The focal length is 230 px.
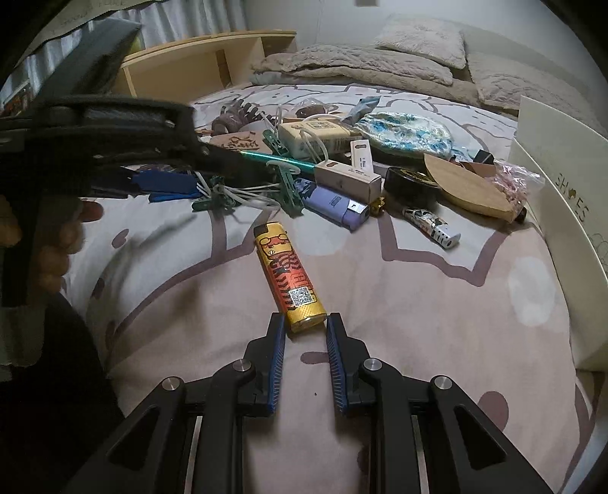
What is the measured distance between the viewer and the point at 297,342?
109 mm

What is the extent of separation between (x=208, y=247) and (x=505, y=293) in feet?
0.686

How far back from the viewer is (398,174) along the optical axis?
0.159 m

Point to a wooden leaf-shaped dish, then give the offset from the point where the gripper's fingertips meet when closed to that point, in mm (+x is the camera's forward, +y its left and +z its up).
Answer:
[467,186], offset (25, -133, 99)

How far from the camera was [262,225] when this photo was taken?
160mm

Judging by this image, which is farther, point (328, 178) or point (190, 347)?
point (328, 178)

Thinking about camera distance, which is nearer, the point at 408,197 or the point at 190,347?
the point at 190,347

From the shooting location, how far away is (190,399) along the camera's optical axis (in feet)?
0.214

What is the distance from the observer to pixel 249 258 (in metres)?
0.154

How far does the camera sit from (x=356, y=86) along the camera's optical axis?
25.20 inches

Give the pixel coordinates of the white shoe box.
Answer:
(559, 182)

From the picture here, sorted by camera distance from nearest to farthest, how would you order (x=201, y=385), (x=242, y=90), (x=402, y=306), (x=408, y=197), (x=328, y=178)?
1. (x=201, y=385)
2. (x=402, y=306)
3. (x=408, y=197)
4. (x=328, y=178)
5. (x=242, y=90)

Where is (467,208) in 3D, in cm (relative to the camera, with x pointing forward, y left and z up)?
(16.0, -13.5, 4.4)

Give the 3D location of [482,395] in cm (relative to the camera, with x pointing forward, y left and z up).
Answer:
(7.3, -8.3, -6.3)

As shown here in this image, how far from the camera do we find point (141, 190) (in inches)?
5.77

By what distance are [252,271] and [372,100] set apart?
10.16 inches

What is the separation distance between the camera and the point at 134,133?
6.3 cm

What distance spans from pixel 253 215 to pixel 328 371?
5.43 inches

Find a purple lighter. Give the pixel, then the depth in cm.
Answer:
[336, 201], 17.5 cm

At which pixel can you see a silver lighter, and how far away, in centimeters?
(433, 226), 14.5 centimeters

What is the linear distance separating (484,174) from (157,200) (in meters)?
0.359

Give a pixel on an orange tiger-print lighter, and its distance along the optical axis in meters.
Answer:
(289, 277), 0.128 meters
